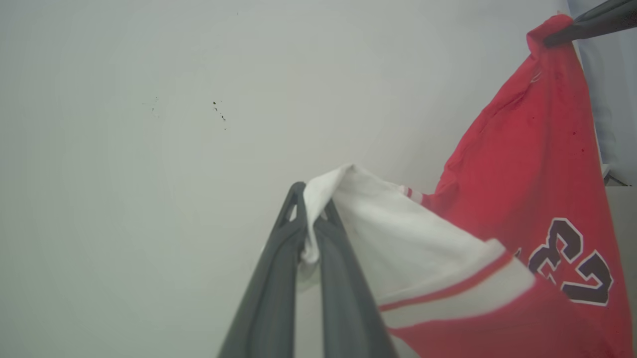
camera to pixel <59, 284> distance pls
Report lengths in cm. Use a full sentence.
Relative to the camera, pixel <59, 284> sits at a depth of 35.0 centimetres.
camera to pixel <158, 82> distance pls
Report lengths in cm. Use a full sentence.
Relative to the camera, pixel <158, 82> sits at a depth of 37.4 centimetres.
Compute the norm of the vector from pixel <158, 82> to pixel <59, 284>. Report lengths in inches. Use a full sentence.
The 3D distance between pixel <158, 82> and pixel <59, 284> comes to 13.8 inches.
